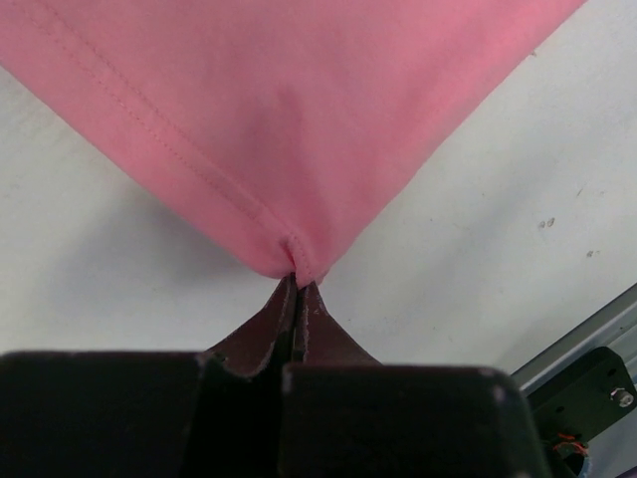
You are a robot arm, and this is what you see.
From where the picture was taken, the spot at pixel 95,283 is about 156 millimetres away.
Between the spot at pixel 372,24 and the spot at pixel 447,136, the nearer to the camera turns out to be the spot at pixel 372,24.
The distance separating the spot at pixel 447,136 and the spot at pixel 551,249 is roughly 93 millimetres.
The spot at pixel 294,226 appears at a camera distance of 155 millimetres.
